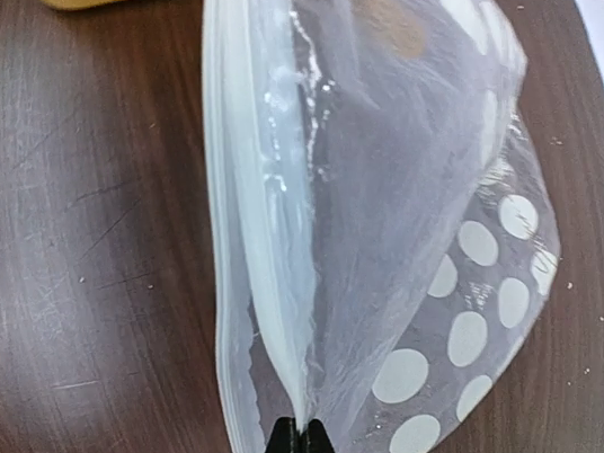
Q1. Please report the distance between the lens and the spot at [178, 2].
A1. 21.1 cm

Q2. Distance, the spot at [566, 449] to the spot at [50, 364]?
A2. 49.6 cm

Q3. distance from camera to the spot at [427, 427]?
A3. 25.0 cm

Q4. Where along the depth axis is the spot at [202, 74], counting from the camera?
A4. 21.6 cm

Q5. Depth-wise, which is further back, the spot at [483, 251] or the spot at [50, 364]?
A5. The spot at [483, 251]

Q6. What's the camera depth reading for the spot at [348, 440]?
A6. 23.1 cm

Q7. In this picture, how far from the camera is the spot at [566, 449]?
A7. 30.8 cm

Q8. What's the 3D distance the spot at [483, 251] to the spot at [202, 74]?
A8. 23.0 cm

